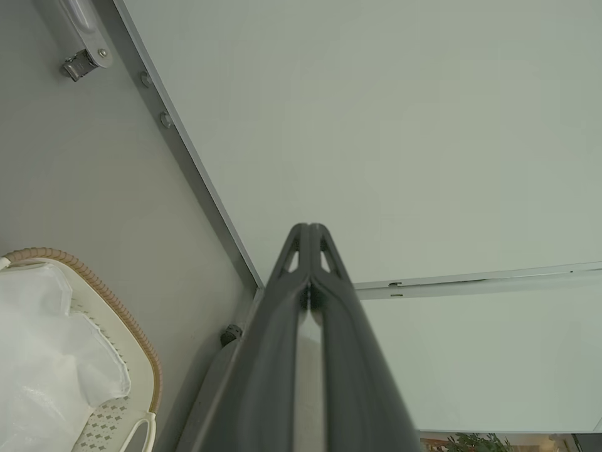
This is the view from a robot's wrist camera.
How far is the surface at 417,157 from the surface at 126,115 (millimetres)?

618 mm

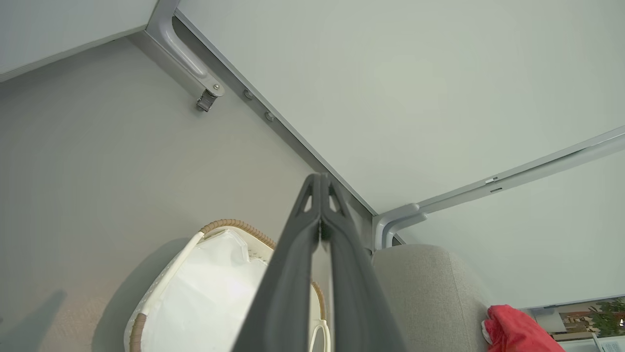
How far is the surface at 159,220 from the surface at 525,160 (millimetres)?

948 mm

